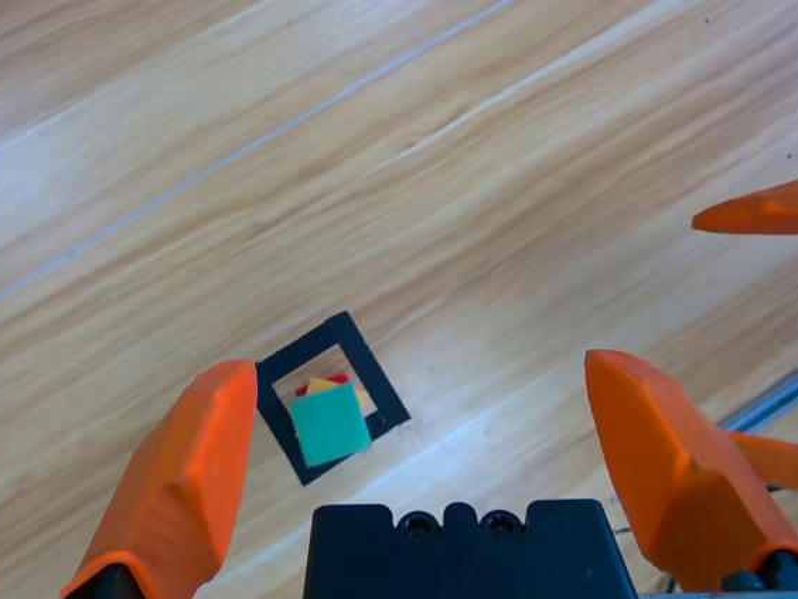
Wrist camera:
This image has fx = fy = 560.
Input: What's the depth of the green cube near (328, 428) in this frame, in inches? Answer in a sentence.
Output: Looking through the camera, the green cube near (328, 428) is about 13 in away.
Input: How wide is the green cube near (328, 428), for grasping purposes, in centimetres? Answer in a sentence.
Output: A grasp on the green cube near (328, 428) requires a jaw opening of about 4 cm.
